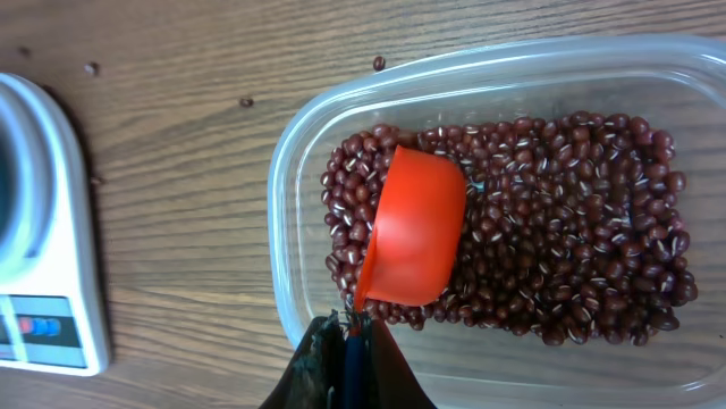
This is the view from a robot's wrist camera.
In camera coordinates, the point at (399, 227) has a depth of 12.5 centimetres.
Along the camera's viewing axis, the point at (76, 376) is 28.4 centimetres out.
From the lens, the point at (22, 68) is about 28.0 centimetres away.
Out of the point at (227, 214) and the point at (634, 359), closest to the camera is the point at (634, 359).
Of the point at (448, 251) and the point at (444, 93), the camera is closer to the point at (448, 251).
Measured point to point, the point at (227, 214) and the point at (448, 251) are 15.2 centimetres apart.
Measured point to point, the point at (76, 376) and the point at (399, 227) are 31.1 centimetres apart.
